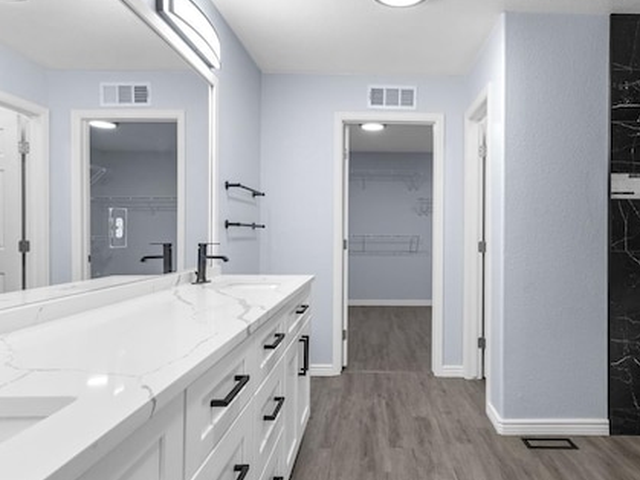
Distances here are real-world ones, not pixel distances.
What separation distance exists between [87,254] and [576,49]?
8.62ft

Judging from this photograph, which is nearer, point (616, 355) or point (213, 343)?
point (213, 343)

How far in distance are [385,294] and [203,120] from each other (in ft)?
18.1

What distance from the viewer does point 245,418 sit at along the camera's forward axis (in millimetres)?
1322

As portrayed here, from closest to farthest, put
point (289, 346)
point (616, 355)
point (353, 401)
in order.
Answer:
point (289, 346) → point (616, 355) → point (353, 401)

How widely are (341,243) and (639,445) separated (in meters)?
2.34

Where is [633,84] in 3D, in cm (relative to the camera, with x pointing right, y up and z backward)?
(176, 87, -251)

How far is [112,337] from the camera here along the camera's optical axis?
3.99ft

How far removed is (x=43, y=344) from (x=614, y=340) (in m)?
2.67

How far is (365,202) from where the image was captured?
24.5 feet

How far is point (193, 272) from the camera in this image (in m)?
2.40

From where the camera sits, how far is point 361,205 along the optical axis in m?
7.49

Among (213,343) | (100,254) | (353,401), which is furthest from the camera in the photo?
(353,401)

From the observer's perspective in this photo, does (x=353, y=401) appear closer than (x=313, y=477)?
No

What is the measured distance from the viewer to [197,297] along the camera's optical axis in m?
1.93

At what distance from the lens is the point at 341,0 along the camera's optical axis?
2591 mm

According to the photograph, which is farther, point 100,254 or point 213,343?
point 100,254

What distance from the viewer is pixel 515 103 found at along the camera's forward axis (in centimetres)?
258

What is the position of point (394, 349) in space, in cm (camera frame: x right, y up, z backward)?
(75, -108, -459)

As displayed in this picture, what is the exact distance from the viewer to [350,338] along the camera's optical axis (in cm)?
511

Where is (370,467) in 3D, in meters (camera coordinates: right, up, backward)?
(0.25, -1.09, -2.23)

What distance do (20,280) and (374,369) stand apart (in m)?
2.97

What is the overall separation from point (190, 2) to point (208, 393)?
180 cm
